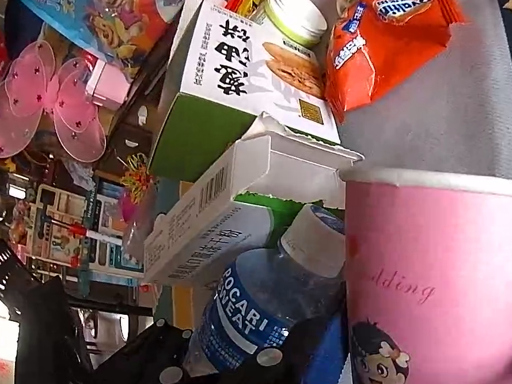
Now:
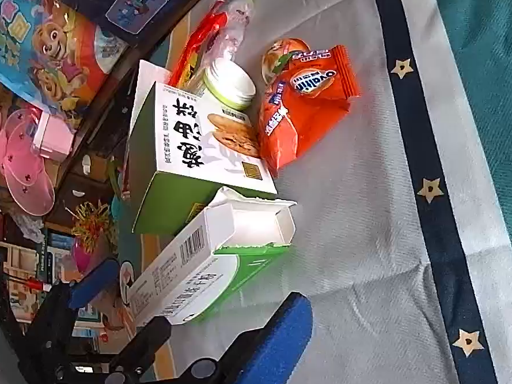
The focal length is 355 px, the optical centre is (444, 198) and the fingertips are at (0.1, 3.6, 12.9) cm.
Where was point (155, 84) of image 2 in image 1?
[202, 3]
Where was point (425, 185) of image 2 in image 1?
out of view
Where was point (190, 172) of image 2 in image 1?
[226, 100]
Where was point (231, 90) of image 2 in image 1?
[297, 22]
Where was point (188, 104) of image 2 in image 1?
[239, 27]
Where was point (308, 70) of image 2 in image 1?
out of view
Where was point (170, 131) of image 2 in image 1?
[209, 50]
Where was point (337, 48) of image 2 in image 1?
out of view
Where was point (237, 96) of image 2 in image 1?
[304, 28]
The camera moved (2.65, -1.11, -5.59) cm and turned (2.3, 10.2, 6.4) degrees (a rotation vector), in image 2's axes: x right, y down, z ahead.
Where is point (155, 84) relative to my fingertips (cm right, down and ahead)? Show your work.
Same point in image 1: (202, 3)
Lens distortion: too large to triangulate
Estimated depth ≈ 18.2 cm
Right of the camera ≈ -20.8 cm
Down from the camera ≈ -8.2 cm
From the fingertips = (right, down, depth) - fingertips = (-20.8, -8.2, 18.2) - (0.1, 3.6, 12.9) = (-20.9, -11.8, 5.3) cm
Between the fingers? no
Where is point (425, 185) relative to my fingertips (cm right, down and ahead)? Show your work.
Same point in image 1: out of view, so can't triangulate
Estimated depth ≈ 20.9 cm
Right of the camera = (x - centre x) × depth / focal length = (425 - 444) × 20.9 / 355 = -1.1 cm
Down from the camera = (y - centre y) × depth / focal length = (185 - 198) × 20.9 / 355 = -0.8 cm
From the fingertips = (right, down, depth) - fingertips = (-1.1, -0.8, 20.9) - (0.1, 3.6, 12.9) = (-1.2, -4.4, 8.0) cm
Between the fingers? no
